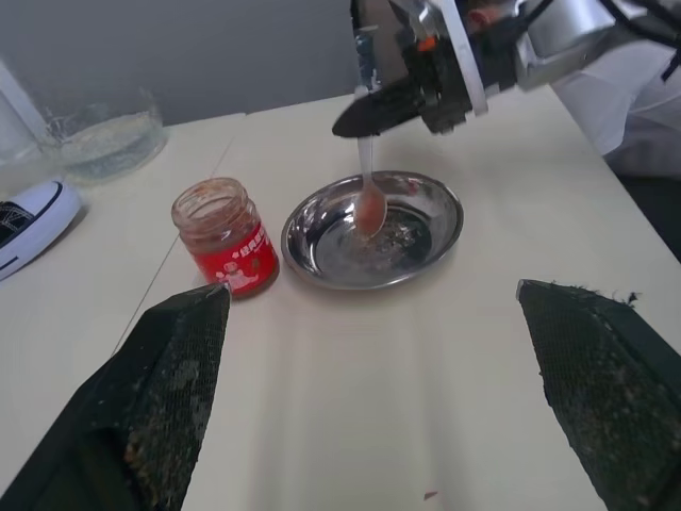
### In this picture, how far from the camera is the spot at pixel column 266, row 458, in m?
Roughly 0.226 meters.

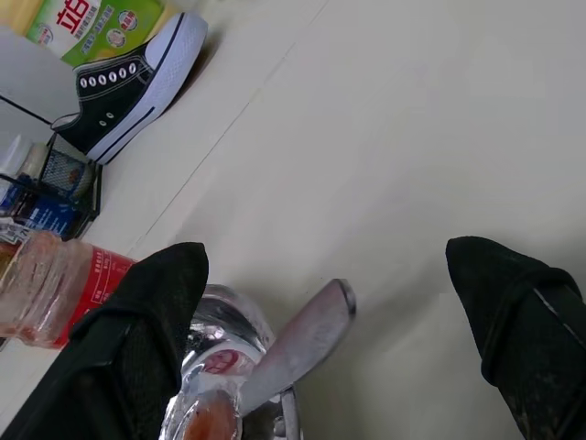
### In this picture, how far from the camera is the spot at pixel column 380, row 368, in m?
Roughly 0.113 meters.

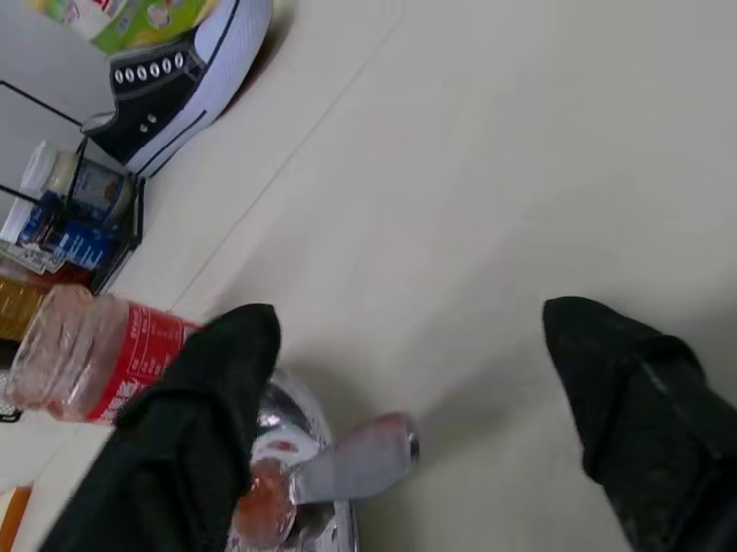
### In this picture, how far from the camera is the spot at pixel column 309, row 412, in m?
Roughly 0.139 meters.

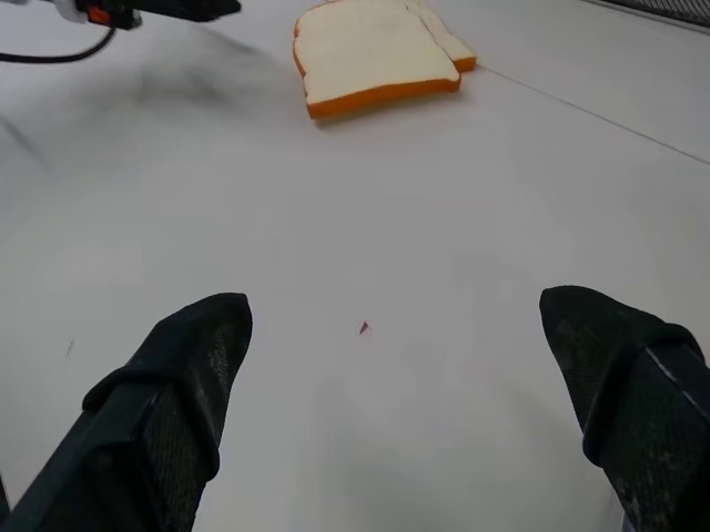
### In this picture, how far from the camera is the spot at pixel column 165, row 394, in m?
Roughly 0.063 meters.

